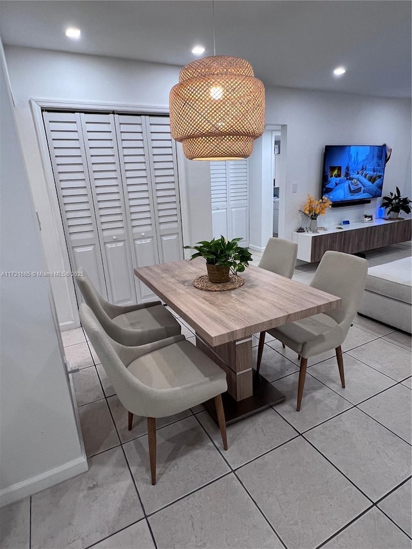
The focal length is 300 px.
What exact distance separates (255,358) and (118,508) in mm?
1454

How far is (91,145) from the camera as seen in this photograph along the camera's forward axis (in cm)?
292

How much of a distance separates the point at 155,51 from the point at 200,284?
2.18 meters

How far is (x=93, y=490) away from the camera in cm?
151

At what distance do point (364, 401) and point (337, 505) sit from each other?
0.78 meters

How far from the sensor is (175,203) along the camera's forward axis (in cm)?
344

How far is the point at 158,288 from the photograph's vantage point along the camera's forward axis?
80.4 inches

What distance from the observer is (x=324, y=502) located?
1407mm

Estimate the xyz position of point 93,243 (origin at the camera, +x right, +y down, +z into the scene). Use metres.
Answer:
(-1.16, -0.32, 3.14)

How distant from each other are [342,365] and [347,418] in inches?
13.6

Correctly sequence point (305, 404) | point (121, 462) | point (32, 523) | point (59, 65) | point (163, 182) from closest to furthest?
point (32, 523), point (121, 462), point (305, 404), point (59, 65), point (163, 182)

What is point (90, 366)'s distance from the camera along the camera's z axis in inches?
101

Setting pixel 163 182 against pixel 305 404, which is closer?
pixel 305 404

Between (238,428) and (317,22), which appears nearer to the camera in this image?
(238,428)

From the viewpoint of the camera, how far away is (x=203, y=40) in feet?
8.33

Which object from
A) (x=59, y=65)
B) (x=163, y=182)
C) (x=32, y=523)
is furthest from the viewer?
(x=163, y=182)

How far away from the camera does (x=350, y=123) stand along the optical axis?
16.1 ft

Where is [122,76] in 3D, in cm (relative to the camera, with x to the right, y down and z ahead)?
(-79, -188, 289)

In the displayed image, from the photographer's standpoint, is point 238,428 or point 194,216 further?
point 194,216

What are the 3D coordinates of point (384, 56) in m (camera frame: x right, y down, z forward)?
(1.86, -2.26, 3.17)

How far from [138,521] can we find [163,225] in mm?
2674

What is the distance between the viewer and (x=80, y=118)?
2820 millimetres

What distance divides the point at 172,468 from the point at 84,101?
3006 millimetres
